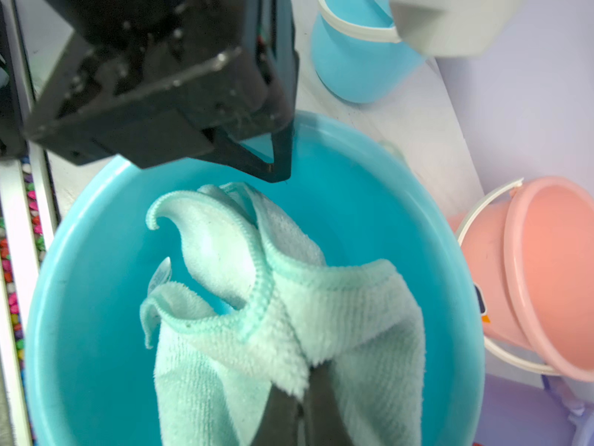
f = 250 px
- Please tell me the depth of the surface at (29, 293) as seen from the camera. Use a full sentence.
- The surface at (29, 293) is at a depth of 10.8 in.
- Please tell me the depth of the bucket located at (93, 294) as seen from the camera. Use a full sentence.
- The bucket located at (93, 294) is at a depth of 5.6 in.
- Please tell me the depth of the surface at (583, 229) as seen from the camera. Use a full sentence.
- The surface at (583, 229) is at a depth of 13.3 in.
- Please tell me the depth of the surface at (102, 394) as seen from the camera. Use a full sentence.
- The surface at (102, 394) is at a depth of 5.6 in.
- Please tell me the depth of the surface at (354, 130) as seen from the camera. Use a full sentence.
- The surface at (354, 130) is at a depth of 5.5 in.
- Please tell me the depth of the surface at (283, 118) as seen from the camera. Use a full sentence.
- The surface at (283, 118) is at a depth of 2.5 in.
